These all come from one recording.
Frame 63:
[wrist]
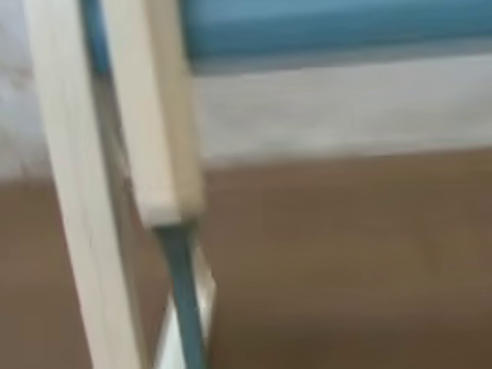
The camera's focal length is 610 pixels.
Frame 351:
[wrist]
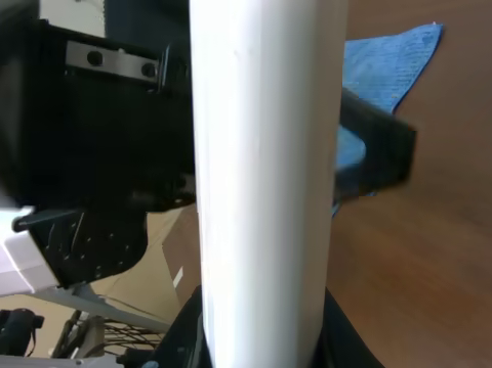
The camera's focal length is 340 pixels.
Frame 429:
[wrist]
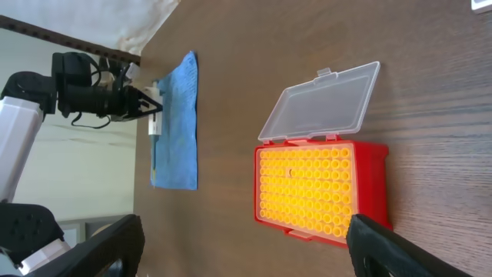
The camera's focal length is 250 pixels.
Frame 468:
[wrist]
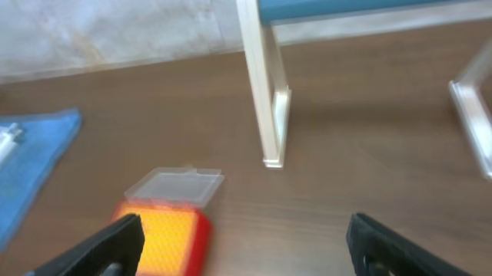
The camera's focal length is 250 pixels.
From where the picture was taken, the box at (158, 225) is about 12.8 inches away.
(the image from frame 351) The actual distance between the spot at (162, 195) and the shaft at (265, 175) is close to 3.8 inches.
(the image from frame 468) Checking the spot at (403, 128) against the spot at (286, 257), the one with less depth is the spot at (286, 257).
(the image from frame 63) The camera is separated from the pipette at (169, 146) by 7.9 inches.
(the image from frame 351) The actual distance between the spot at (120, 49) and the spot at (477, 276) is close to 12.5 inches.
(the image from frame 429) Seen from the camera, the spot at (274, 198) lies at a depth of 10.5 inches.
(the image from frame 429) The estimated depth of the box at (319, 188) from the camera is 8.7 inches.
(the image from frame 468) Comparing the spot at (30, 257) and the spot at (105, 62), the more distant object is the spot at (105, 62).
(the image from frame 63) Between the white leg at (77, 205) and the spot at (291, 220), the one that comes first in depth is the white leg at (77, 205).
